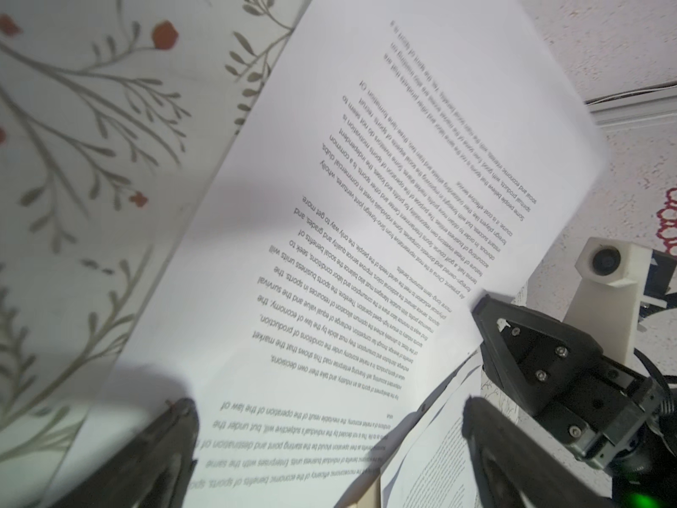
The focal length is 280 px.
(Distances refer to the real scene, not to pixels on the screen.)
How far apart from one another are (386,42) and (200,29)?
91 millimetres

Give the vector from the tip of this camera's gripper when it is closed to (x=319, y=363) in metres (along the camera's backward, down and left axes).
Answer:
(-0.048, 0.001, 0.008)

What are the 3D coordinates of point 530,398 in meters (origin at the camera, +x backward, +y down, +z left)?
(-0.201, 0.095, -0.135)

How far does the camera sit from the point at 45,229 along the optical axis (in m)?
0.07

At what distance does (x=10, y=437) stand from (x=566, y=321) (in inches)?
12.61

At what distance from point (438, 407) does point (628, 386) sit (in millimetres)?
130

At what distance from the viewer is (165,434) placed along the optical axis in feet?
0.26

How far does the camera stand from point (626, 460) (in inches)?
8.45

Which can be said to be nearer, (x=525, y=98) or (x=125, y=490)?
(x=125, y=490)

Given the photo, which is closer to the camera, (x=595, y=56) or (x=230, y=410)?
(x=230, y=410)

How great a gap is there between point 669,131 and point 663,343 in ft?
1.08

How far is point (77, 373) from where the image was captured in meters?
0.08

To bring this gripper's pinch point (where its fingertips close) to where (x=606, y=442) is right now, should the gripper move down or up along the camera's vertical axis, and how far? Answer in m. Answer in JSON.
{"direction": "down", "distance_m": 0.059}

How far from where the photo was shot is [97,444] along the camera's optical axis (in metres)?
0.08

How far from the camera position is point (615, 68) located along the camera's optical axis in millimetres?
399

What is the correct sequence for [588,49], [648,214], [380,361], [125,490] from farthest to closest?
[648,214] → [588,49] → [380,361] → [125,490]

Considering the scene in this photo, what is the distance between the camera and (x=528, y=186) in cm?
20.2

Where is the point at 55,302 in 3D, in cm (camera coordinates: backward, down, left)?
(-7.2, 1.2, 7.3)

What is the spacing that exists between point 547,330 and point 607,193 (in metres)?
0.49

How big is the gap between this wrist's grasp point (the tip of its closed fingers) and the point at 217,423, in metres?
0.05

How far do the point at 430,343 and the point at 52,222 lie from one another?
7.90 inches

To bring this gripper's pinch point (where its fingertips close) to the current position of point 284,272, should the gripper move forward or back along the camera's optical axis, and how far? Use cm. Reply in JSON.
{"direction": "forward", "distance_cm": 2.8}

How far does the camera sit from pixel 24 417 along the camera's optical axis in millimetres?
69

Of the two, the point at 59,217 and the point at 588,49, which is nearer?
the point at 59,217

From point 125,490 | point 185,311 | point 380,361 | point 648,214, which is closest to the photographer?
point 125,490

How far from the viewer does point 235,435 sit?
0.11 metres

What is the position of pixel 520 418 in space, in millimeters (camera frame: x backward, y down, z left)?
(-603, 324, -384)
